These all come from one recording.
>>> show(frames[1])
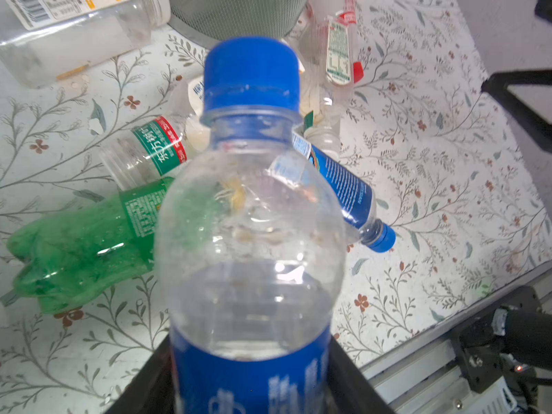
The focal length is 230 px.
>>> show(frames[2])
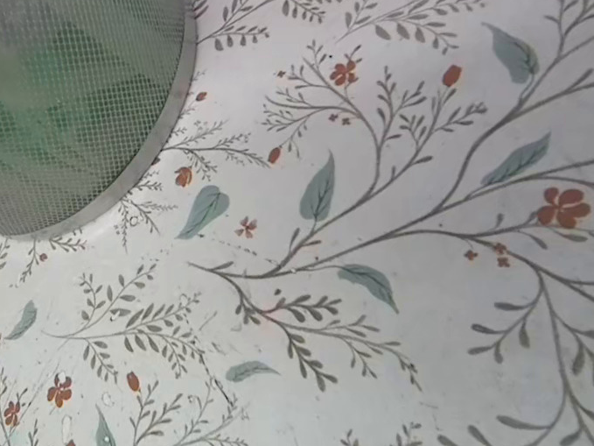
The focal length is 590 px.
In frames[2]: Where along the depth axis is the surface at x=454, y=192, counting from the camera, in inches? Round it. About 11 in.
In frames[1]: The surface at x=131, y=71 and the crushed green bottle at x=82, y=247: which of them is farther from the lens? The surface at x=131, y=71.
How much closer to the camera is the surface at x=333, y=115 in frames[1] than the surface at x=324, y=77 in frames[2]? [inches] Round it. 2 in.
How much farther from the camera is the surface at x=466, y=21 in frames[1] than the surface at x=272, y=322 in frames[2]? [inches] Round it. 12 in.
